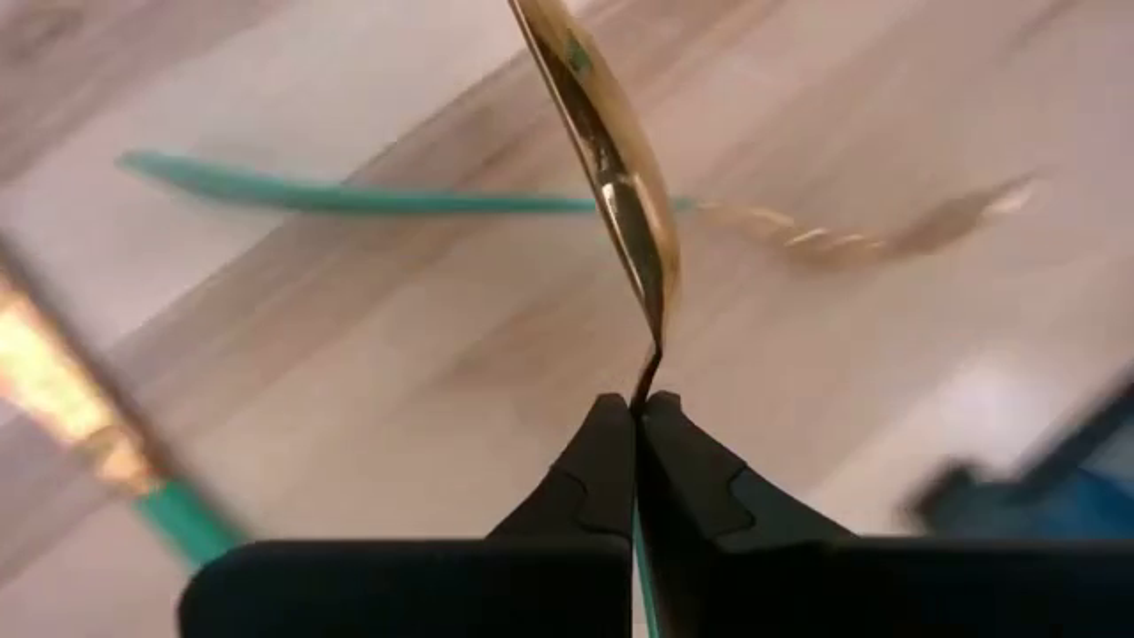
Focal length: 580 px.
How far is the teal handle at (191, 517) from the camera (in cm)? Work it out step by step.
Real size: about 1.1 cm
Opposite edges: (169, 539), (204, 505)
Size in pixels = sqrt((204 - 169)^2 + (539 - 505)^2) = 49 px
Depth = focal length * real size / size in pixels = 580 * 1.1 / 49 = 13.0 cm
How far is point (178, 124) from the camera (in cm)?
11.6
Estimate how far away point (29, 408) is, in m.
0.118
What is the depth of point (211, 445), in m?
0.127
